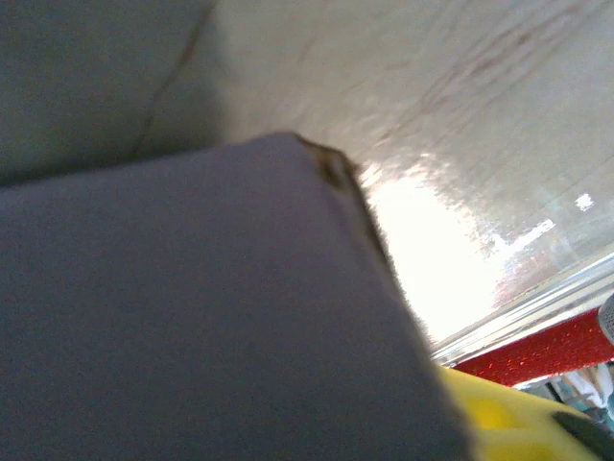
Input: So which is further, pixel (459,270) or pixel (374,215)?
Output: It would be pixel (459,270).
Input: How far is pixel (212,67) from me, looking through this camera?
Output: Roughly 30 mm.
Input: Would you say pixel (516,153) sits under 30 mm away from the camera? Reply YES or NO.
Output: NO
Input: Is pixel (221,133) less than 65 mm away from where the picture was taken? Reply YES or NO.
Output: YES
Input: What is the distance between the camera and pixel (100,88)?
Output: Close to 29 mm.
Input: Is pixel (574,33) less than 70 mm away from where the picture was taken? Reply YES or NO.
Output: YES
